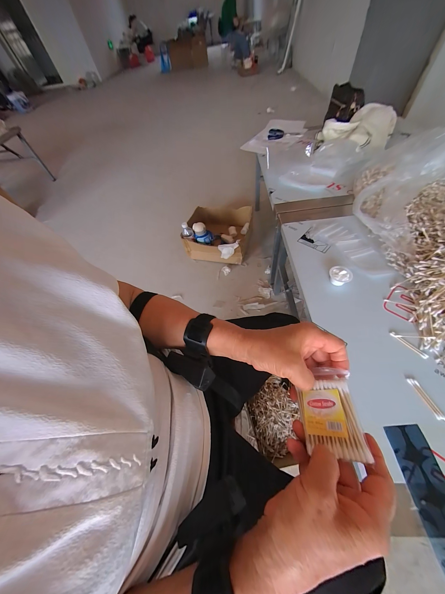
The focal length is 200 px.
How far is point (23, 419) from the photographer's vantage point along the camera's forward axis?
120mm

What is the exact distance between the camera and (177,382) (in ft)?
0.89

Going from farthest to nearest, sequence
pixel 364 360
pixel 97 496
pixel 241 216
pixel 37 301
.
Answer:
pixel 241 216 > pixel 364 360 > pixel 37 301 > pixel 97 496

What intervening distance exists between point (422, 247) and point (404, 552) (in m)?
0.86

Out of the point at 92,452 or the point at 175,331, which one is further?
the point at 175,331

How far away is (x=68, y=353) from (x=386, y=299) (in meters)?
0.62

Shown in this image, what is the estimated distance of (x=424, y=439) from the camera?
0.34 meters

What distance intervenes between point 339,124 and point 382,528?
121.9 centimetres

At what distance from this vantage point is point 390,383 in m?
0.40

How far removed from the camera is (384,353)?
1.402ft

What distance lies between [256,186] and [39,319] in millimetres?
1419

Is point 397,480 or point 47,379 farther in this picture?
point 397,480

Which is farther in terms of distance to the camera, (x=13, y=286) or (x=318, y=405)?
(x=318, y=405)

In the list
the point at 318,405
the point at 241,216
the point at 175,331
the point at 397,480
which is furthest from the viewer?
the point at 241,216

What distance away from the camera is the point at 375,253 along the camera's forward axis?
22.23 inches

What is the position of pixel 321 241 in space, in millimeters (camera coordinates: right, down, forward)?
(309, -175, 614)

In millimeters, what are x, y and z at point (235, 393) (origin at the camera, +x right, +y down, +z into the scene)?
(25, 175, 363)

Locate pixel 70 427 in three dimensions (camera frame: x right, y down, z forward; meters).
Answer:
(-0.101, 0.086, 0.132)

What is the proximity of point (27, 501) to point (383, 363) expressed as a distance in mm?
545

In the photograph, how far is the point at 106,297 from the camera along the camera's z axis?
0.597ft

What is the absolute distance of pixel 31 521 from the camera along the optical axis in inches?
4.40

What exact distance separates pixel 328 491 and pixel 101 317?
238 millimetres

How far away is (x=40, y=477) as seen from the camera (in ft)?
0.39
